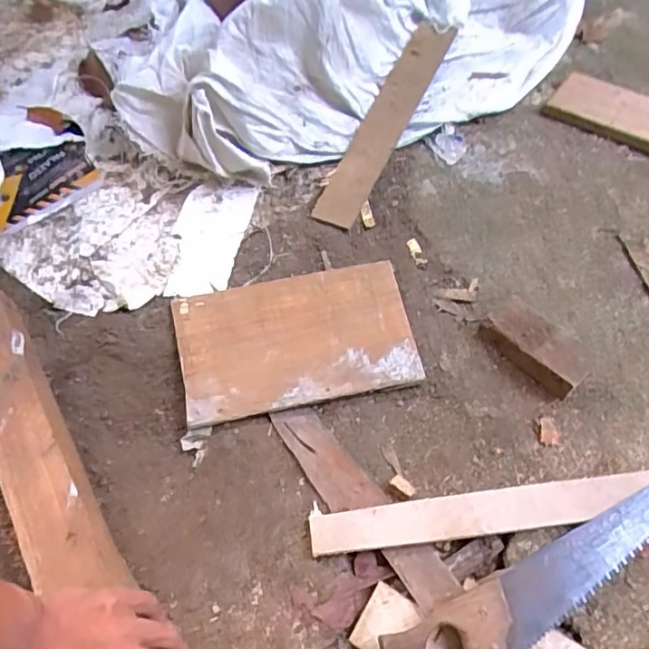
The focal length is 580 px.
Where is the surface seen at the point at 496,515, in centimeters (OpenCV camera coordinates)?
(16.1, 17.9, 54.2)

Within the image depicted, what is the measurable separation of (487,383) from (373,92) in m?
0.533

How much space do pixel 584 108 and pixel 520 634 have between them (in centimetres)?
74.8

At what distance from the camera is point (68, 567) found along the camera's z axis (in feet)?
1.500

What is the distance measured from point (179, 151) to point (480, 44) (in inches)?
21.81

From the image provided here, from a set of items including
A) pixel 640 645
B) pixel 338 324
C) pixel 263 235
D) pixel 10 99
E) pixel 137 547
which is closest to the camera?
pixel 640 645

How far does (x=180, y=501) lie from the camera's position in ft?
1.930

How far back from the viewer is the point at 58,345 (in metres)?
0.707

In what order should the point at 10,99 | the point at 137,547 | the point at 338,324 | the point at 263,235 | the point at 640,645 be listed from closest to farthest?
the point at 640,645
the point at 137,547
the point at 338,324
the point at 263,235
the point at 10,99

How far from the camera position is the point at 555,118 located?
894 millimetres

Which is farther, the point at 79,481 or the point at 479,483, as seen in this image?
the point at 479,483

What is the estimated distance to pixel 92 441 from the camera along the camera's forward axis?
0.649 m

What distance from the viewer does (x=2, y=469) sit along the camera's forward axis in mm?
519

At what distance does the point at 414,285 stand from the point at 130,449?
385 mm

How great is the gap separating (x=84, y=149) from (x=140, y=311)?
1.090 ft

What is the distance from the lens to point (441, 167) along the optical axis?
2.751ft

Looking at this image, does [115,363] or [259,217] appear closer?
[115,363]

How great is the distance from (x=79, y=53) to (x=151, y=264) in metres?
0.526

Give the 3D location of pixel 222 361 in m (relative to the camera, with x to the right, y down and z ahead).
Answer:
(-0.115, 0.042, 0.654)

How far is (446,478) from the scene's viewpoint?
584 mm

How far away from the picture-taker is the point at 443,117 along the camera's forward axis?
0.886 meters

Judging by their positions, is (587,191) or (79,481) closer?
(79,481)

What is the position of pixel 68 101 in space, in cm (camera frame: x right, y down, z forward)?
(-42.0, -36.5, 94.7)
